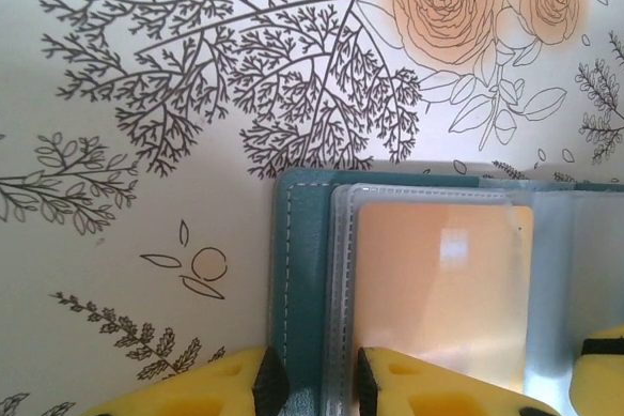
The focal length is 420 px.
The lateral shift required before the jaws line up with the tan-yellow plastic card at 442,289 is 3 cm right.
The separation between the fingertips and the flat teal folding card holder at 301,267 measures 2 cm.
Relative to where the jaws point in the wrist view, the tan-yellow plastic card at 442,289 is 1 cm up.
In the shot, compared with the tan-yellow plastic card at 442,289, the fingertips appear lower.
